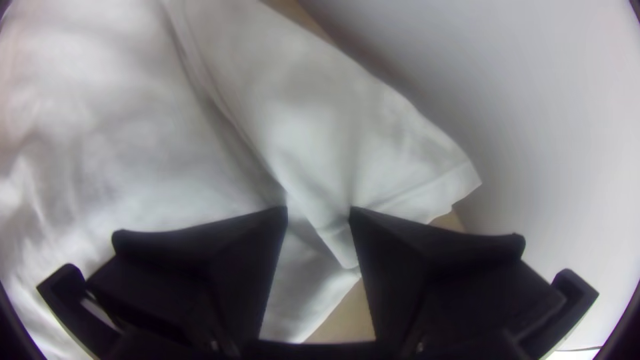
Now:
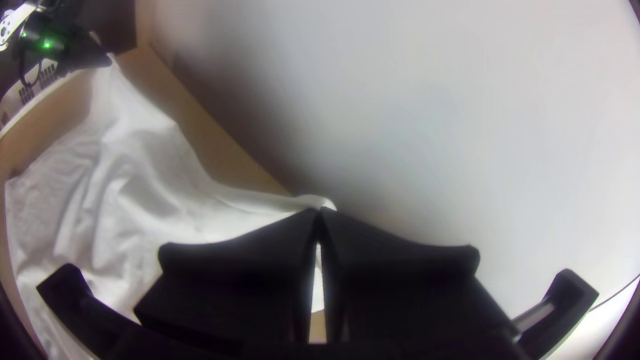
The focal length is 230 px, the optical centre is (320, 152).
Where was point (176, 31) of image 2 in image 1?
out of view
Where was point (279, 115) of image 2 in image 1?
out of view
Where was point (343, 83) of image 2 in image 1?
out of view
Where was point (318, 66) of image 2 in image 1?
out of view
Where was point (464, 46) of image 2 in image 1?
out of view
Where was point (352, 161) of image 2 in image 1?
[429, 20]
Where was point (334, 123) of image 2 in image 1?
out of view
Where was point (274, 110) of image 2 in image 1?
out of view
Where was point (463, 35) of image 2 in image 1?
out of view
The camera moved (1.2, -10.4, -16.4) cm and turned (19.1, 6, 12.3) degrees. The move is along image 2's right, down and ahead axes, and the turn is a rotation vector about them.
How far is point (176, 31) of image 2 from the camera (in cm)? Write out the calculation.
Match in image 1: out of view, so can't triangulate
Depth ~ 56.9 cm
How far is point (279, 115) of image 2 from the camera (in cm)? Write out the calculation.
Match in image 1: out of view, so can't triangulate
Depth ~ 46.5 cm
